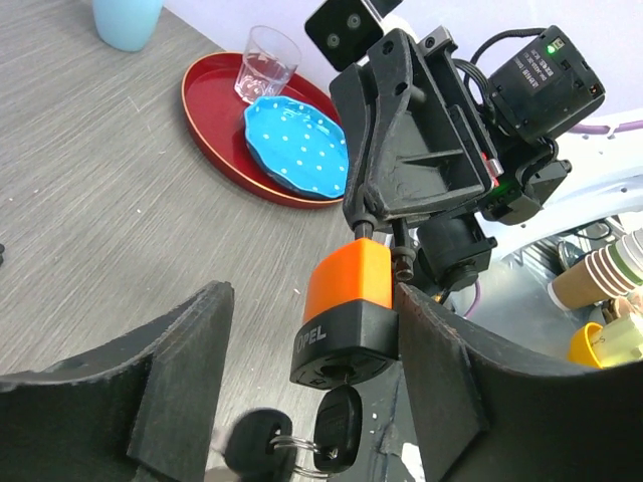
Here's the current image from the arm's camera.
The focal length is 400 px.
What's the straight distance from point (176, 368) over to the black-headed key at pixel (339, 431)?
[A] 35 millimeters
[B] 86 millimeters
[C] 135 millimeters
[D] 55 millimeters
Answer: [D] 55 millimeters
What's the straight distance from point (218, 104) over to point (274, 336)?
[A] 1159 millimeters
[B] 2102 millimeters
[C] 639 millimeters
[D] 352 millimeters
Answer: [D] 352 millimeters
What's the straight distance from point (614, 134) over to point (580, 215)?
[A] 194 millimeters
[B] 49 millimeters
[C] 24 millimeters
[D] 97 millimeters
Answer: [D] 97 millimeters
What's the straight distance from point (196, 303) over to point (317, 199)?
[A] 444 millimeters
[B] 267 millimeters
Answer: [A] 444 millimeters
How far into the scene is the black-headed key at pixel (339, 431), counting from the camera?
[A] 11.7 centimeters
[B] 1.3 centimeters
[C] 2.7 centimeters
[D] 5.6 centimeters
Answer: [A] 11.7 centimeters
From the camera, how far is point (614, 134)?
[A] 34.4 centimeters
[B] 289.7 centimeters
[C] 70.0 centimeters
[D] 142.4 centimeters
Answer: [A] 34.4 centimeters
